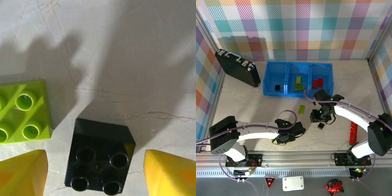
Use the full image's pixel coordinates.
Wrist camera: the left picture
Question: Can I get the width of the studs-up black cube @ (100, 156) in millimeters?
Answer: 30

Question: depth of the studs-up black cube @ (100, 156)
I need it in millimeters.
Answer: 90

